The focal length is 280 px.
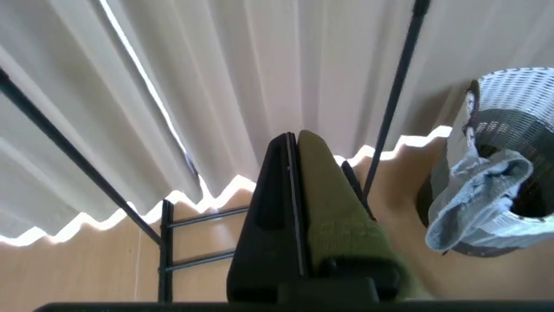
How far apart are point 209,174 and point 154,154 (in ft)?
0.647

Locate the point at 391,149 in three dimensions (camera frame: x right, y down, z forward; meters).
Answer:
(0.475, -0.025, 1.153)

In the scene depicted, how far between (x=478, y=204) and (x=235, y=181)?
0.795 m

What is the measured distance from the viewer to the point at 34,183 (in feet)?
3.005

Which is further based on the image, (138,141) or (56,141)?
(138,141)

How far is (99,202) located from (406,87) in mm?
1146

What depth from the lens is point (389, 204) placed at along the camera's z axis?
41.38 inches

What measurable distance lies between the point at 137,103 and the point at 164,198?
500 mm

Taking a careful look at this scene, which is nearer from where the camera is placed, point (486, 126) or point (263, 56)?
point (263, 56)

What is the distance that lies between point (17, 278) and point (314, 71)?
49.17 inches

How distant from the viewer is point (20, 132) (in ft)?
2.379

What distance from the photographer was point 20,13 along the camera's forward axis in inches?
21.22

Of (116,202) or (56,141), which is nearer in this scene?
(56,141)

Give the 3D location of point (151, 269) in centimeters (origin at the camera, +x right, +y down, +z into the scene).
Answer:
(-43.0, 39.7, 97.6)

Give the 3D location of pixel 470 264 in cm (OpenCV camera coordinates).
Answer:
(62.8, 35.2, 90.4)

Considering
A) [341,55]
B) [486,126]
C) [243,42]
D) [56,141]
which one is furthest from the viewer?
[486,126]

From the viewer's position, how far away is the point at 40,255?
1.051 m

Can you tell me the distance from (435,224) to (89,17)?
83.6 centimetres

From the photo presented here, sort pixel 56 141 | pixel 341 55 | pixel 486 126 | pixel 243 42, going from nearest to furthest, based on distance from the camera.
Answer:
1. pixel 56 141
2. pixel 243 42
3. pixel 341 55
4. pixel 486 126

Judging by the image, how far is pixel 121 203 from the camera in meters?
0.741

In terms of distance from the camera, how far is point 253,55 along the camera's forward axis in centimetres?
74.4

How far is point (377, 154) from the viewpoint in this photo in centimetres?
81.8

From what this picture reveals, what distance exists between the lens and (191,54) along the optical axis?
0.694 meters
